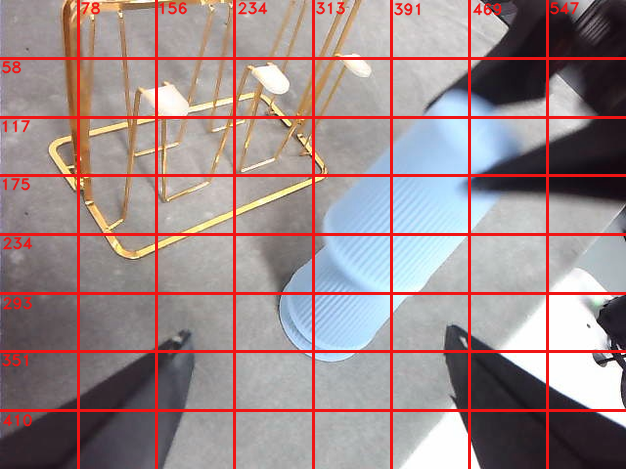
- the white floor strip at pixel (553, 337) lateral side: Right
